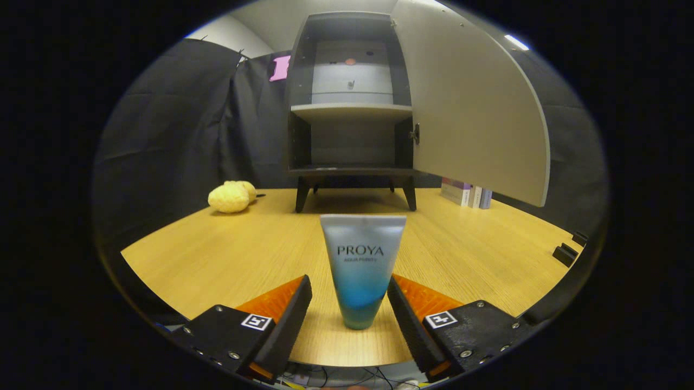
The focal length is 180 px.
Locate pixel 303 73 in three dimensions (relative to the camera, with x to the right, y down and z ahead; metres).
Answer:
(-0.168, -0.520, 0.448)

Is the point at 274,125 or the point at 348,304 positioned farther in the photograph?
the point at 274,125

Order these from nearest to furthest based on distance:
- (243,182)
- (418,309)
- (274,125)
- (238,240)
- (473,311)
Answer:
(473,311)
(418,309)
(238,240)
(243,182)
(274,125)

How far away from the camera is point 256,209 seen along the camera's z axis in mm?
494

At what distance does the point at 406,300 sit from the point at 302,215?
395 millimetres

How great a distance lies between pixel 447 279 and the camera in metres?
0.19

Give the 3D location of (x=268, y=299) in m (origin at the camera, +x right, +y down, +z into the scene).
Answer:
(-0.058, 0.079, 0.097)

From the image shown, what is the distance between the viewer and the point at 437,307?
8.2 cm

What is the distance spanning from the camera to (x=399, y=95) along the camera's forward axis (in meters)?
0.53

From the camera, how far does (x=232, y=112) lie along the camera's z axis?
755 millimetres

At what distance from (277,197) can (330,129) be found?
1.191 feet

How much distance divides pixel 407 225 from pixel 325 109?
388 millimetres

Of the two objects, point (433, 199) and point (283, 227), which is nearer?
point (283, 227)

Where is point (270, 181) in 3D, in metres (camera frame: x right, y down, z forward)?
(-0.425, -0.123, 0.863)

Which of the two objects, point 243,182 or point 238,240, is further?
point 243,182

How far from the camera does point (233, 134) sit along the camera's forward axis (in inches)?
30.86

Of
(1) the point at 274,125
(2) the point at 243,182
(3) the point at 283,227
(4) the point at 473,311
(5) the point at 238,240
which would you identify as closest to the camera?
(4) the point at 473,311

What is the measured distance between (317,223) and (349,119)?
40.1 cm

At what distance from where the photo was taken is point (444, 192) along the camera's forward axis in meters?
0.62

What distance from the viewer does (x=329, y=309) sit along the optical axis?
154mm

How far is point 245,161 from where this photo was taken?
0.83 meters

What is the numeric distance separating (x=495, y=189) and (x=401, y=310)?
0.634 feet

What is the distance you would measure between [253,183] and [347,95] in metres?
0.69
